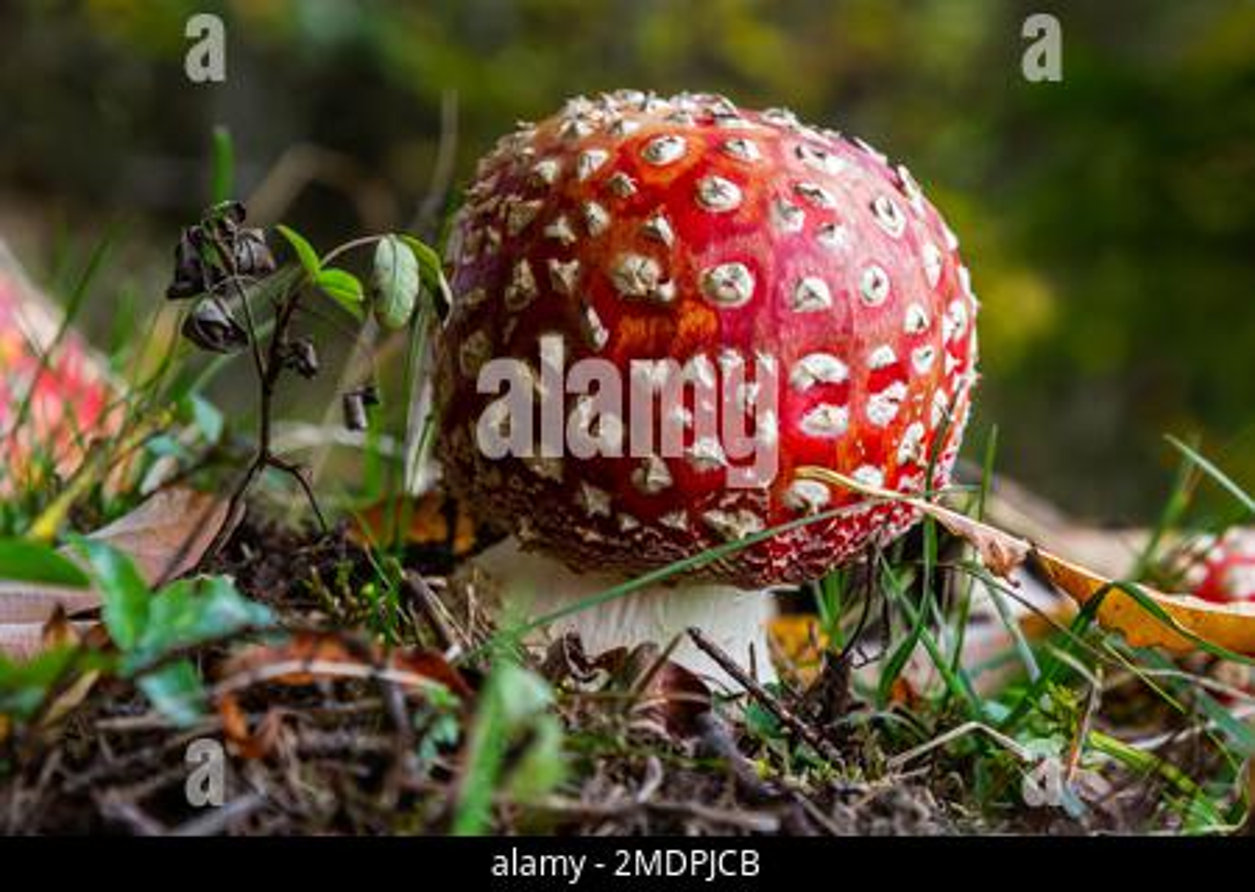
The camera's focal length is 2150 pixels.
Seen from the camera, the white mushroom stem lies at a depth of 33.5 centimetres.
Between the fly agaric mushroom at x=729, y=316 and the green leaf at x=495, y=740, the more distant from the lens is the fly agaric mushroom.
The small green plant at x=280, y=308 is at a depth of 28.3 centimetres.
